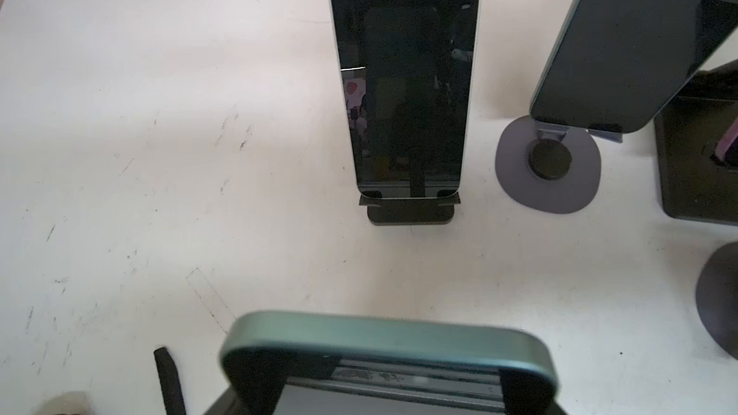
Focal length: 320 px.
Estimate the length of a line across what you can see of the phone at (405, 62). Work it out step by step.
Actual size ≈ 6.8 cm
Edge pixels: (339, 62), (472, 62)
Size in the image = 472 − 339 = 133 px
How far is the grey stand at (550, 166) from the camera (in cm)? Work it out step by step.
Actual size ≈ 8.3 cm
Edge pixels: (496, 154), (599, 178)
Size in the image = √((599 − 496)² + (178 − 154)²) = 106 px
Distance = focal length × actual size / size in the image = 320 × 8.3 / 106 = 25.1 cm
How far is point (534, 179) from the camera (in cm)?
26.2
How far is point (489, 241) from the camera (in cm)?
25.1
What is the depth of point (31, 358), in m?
0.252
